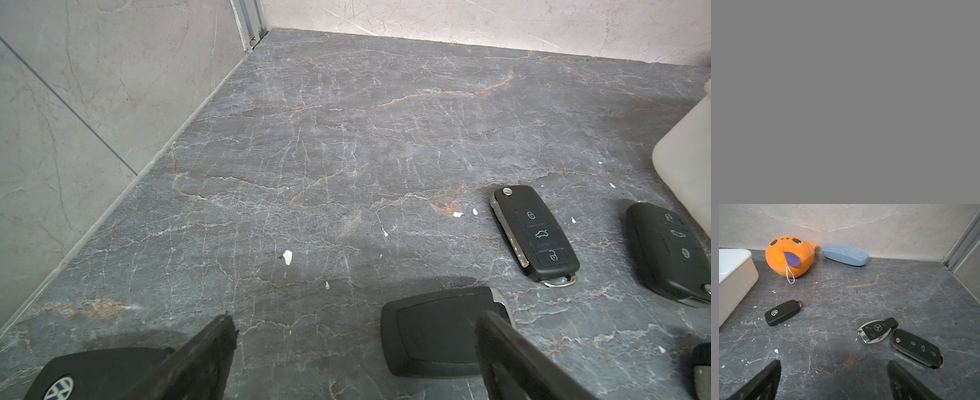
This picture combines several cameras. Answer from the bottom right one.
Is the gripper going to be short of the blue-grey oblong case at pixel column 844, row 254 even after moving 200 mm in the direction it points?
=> yes
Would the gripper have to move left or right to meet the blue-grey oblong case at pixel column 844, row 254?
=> right
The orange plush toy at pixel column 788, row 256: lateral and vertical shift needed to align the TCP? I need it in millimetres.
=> left: 104; up: 64
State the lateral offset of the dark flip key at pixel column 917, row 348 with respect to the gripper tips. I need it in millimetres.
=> right: 120
